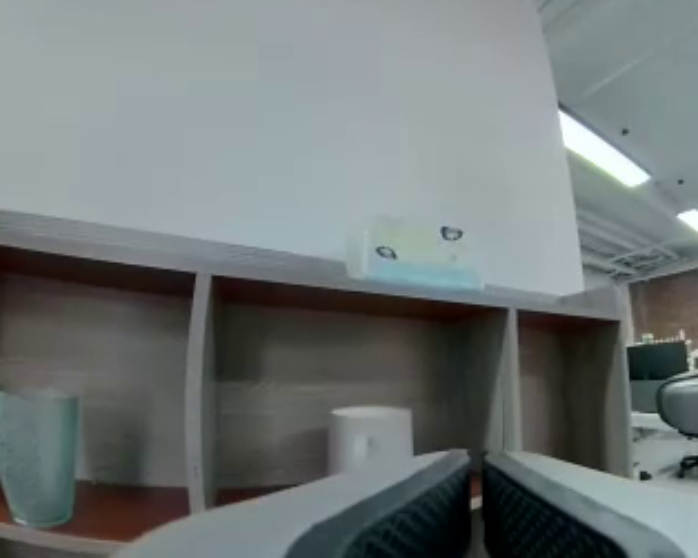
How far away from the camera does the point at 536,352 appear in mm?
494

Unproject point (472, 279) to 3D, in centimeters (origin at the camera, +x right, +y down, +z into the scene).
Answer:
(12.9, 0.0, 34.0)

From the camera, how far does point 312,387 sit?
39.3 cm

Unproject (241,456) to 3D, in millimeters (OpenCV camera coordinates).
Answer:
(-126, 188, 355)

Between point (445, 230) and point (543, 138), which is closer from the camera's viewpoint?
point (445, 230)

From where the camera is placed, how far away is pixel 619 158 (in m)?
1.514

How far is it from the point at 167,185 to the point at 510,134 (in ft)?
1.976

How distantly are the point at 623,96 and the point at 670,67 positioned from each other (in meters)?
0.360

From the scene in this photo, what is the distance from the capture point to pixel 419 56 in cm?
57.2

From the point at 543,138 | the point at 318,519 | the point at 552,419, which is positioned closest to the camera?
the point at 318,519

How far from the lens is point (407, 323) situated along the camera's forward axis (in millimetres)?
446

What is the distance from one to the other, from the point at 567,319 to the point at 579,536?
0.439 meters

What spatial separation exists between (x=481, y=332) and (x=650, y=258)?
4918 mm

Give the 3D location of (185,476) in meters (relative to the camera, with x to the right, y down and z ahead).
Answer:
(-0.179, 0.195, 0.325)

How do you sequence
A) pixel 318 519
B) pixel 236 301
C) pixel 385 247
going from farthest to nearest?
pixel 236 301 → pixel 385 247 → pixel 318 519

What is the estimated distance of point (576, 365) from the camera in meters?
0.476

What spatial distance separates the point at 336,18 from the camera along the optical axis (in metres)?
0.530

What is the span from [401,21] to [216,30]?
348 mm

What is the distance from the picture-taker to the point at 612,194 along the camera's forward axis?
247.5cm

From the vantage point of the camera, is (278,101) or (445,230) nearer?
(445,230)

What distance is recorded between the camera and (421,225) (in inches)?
14.57

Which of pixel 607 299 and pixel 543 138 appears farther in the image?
pixel 543 138

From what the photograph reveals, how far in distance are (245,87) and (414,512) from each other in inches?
20.58
